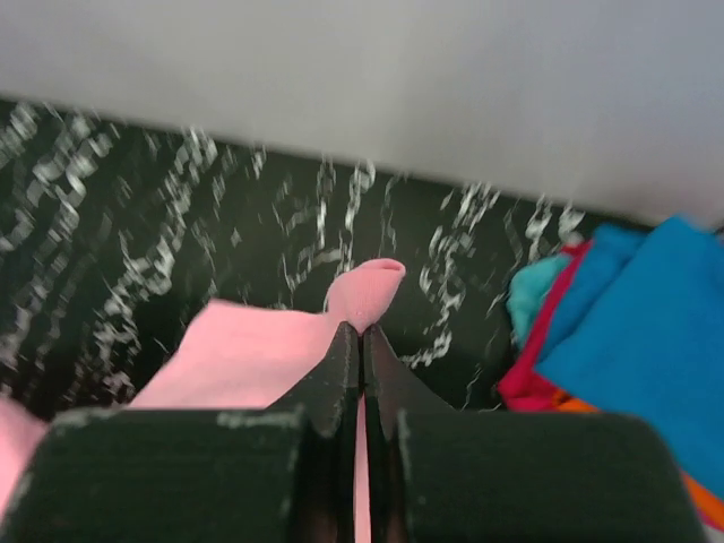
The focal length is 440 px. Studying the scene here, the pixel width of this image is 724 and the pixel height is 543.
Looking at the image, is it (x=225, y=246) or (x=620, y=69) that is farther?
(x=225, y=246)

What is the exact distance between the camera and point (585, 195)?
51.7 cm

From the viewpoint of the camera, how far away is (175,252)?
0.509 m

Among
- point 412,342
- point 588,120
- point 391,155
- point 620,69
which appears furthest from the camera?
point 391,155

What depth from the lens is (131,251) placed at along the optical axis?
50.9cm

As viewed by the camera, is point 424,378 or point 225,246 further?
point 225,246

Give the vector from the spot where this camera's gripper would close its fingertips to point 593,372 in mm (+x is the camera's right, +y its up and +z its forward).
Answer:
(192, -61, 220)

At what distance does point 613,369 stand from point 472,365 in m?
0.140

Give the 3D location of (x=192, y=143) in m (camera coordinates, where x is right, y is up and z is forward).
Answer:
(-0.221, 0.170, 0.561)

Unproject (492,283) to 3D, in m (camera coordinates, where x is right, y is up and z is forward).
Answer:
(0.142, -0.008, 0.501)

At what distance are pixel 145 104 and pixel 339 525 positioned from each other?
592mm

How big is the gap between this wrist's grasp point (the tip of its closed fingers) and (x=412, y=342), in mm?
336

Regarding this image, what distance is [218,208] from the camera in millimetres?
529

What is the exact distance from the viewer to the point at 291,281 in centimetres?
49.9

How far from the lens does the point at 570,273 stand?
437 mm

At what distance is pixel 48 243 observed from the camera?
51.1cm

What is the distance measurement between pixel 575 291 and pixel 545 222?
14.4 centimetres

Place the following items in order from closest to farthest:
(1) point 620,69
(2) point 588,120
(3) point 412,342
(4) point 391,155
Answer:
(1) point 620,69 < (2) point 588,120 < (3) point 412,342 < (4) point 391,155

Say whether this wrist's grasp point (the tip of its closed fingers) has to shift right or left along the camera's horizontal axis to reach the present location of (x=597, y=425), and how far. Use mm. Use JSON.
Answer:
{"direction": "right", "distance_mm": 20}

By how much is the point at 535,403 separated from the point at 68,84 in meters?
0.636

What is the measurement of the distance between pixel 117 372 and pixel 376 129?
14.96 inches

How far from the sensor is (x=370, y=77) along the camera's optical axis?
420 millimetres

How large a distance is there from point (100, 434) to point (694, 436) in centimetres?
43.2

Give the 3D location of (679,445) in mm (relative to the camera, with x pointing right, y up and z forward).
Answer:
(246, -133, 345)

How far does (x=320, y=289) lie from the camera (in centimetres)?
49.6

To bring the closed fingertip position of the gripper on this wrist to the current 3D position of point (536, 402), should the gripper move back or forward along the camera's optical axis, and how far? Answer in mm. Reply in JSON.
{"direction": "forward", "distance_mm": 252}

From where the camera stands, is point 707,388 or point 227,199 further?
point 227,199
